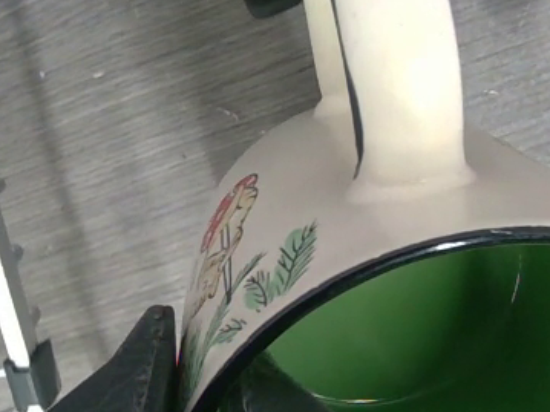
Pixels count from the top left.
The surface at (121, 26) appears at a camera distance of 9.5 inches.
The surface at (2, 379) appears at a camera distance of 11.5 inches.
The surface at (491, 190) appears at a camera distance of 4.1 inches.
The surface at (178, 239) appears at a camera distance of 10.5 inches.
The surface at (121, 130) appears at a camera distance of 9.9 inches.
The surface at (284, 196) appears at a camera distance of 4.9 inches.
